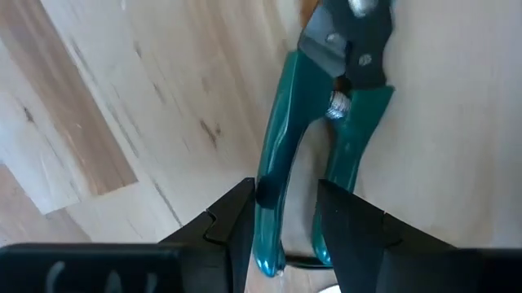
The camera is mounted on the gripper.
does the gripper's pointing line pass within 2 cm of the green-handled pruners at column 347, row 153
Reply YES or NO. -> NO
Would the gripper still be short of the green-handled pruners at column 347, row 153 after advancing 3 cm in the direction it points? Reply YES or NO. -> NO
